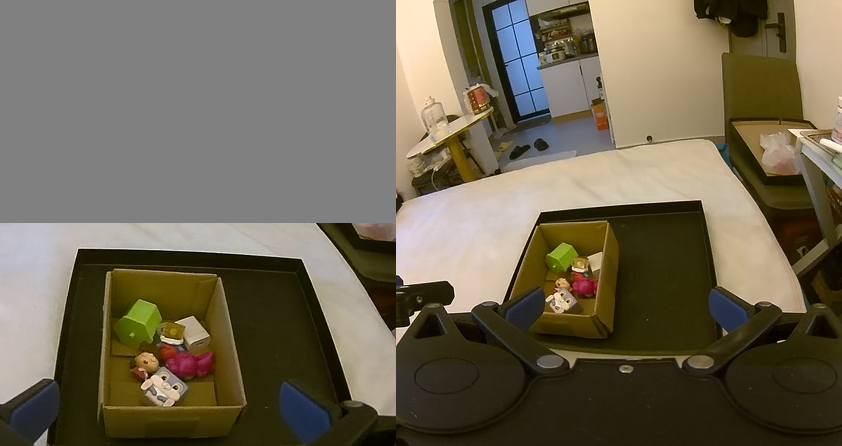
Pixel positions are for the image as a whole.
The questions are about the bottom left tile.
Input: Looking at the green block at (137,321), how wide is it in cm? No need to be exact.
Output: 7
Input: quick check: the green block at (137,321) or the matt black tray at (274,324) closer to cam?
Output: green block
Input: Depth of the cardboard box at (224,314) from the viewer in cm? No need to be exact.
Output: 45
